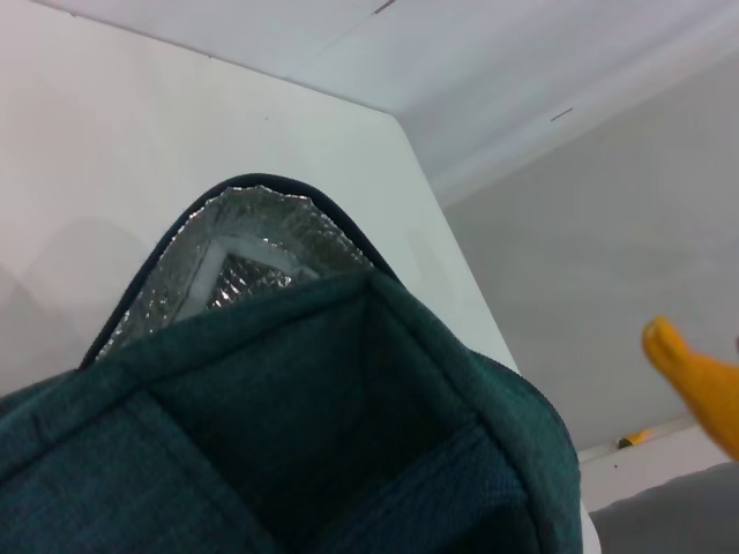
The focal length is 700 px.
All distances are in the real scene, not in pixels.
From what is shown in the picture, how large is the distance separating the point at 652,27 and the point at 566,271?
2.070ft

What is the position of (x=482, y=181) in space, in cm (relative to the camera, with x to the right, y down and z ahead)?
(23.9, -19.6, 139.2)

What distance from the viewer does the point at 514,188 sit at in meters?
1.457

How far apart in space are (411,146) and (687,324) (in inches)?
31.50

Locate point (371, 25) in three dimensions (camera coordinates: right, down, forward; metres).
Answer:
(0.009, -0.221, 0.613)

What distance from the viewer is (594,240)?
1.447 metres

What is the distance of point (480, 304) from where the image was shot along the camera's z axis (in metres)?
0.886

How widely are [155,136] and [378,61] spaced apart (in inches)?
12.01

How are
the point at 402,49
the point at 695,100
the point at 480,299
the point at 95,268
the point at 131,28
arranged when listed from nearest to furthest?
the point at 95,268 → the point at 131,28 → the point at 402,49 → the point at 480,299 → the point at 695,100

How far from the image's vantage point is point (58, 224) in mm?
352

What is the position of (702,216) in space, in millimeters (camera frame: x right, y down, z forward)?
(670, -127, 1394)

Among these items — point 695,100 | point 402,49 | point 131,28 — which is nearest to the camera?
point 131,28

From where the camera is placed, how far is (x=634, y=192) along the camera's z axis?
141.0 centimetres

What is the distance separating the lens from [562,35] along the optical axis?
821mm

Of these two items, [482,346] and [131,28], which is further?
[482,346]

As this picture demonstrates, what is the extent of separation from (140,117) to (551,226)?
1.143 meters

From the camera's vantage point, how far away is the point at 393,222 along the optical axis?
2.462 ft

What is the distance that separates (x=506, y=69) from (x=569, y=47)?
89 mm

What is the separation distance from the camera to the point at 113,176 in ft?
1.319

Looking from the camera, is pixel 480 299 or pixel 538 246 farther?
pixel 538 246

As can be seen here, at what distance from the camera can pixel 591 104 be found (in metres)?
1.182

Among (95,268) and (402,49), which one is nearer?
(95,268)

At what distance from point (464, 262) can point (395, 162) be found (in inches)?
6.34
